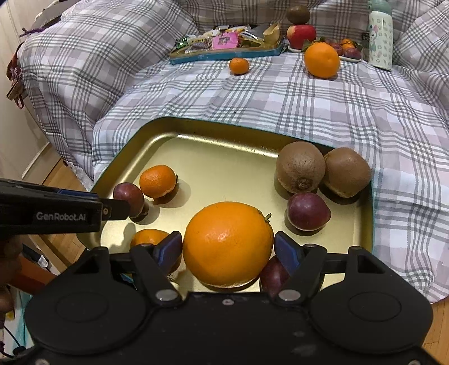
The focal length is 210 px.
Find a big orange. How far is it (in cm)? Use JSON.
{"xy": [228, 238], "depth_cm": 12.0}
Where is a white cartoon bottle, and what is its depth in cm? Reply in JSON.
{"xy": [381, 41], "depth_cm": 30.2}
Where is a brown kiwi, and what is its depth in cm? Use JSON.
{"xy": [300, 162], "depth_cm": 19.5}
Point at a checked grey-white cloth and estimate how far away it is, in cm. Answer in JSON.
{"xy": [98, 76], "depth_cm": 38.4}
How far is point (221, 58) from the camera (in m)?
0.44
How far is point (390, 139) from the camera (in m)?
0.22
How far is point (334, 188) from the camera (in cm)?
20.3
